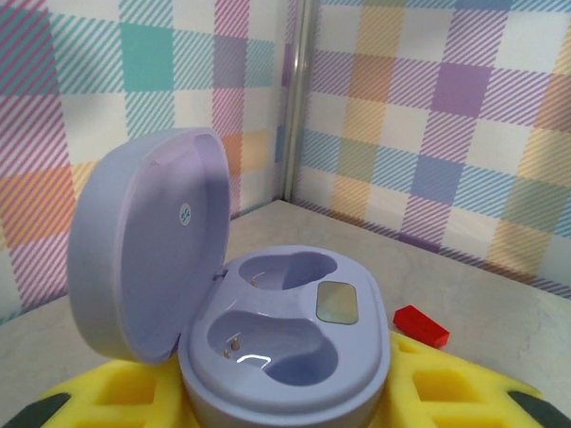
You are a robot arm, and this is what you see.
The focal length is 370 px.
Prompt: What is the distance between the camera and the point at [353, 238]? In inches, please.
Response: 29.1 inches.

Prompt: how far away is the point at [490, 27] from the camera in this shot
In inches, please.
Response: 24.9 inches.

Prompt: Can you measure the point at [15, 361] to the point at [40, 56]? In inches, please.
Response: 13.3 inches.

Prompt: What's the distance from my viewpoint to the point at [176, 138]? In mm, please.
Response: 71 millimeters.

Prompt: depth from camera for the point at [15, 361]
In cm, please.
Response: 38.6 centimeters.

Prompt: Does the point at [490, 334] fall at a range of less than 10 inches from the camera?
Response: No.

